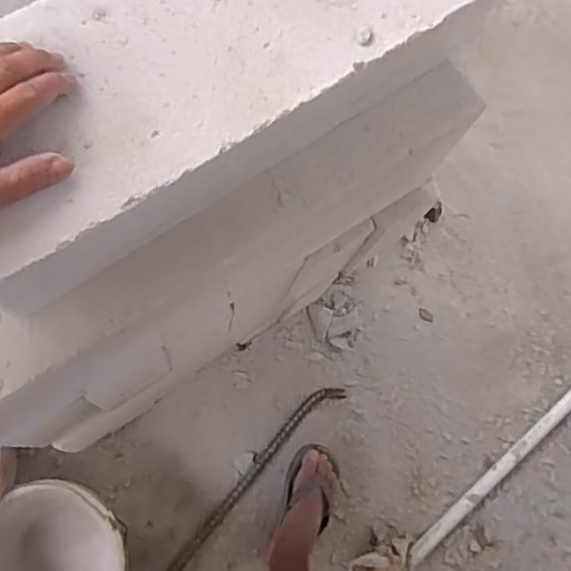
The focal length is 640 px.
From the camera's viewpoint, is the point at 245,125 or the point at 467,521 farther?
the point at 467,521

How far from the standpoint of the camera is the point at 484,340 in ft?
4.68

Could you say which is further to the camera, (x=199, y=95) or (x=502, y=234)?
(x=502, y=234)

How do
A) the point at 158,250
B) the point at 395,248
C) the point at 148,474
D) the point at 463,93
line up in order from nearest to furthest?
the point at 158,250 → the point at 463,93 → the point at 148,474 → the point at 395,248

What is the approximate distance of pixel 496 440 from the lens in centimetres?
137.3

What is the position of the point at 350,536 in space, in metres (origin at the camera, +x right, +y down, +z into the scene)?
(0.116, 0.463, 1.283)

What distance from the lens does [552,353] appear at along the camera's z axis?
143.3cm

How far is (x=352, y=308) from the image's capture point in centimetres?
138.8

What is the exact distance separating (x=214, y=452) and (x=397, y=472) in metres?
0.36

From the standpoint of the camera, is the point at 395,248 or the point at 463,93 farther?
the point at 395,248

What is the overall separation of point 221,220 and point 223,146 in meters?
0.10

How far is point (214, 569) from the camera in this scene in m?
1.24

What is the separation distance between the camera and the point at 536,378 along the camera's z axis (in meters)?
1.42

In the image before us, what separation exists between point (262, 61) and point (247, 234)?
15.3cm

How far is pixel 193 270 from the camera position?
556 mm

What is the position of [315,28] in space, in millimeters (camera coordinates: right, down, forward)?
(25, -210, 509)

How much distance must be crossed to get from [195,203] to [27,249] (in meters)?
0.17

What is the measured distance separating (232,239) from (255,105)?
0.13m

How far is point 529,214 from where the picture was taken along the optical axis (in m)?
1.52

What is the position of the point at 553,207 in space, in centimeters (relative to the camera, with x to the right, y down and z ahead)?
(60.8, -18.5, 152.7)

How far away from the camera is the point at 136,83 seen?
18.90 inches

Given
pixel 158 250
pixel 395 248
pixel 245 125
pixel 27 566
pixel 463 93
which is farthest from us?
pixel 395 248

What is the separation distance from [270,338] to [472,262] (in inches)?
19.06
